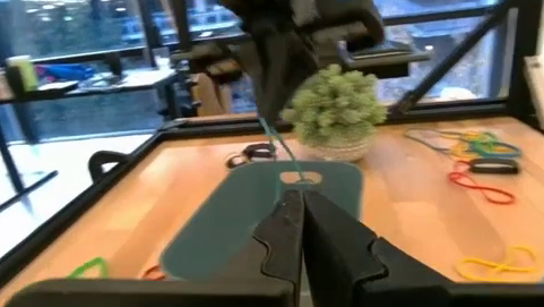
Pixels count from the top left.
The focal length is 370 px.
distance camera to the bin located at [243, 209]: 16.4 inches
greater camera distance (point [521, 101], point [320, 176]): point [521, 101]
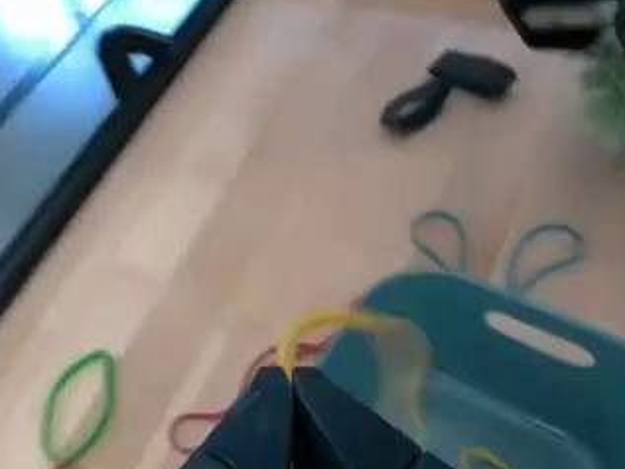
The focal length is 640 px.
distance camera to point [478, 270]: 15.7 inches
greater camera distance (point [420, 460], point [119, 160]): point [119, 160]
